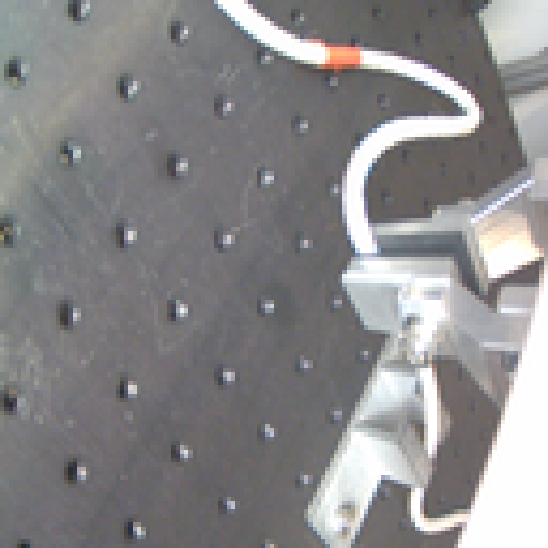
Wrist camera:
### Distance from camera: which is greater, point [460, 113] or the perforated board at [151, 280]?
point [460, 113]

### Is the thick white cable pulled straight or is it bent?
It's bent.

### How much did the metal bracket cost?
Can't tell from the photo.

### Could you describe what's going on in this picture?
A dark, scuffed surface with a regular grid of small round spots fills most of the view. On the right, a silvery metal assembly with a bracket sits on it, and a white cable with an orange band curves away from it. A bright white shape cuts across the lower right corner.

### Give me the depth of point [383, 57].
196 mm

### If you measured straight from point [477, 485] to point [297, 490] with a ruler, what would you get?
159 mm

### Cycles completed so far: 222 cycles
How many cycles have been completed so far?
222 cycles

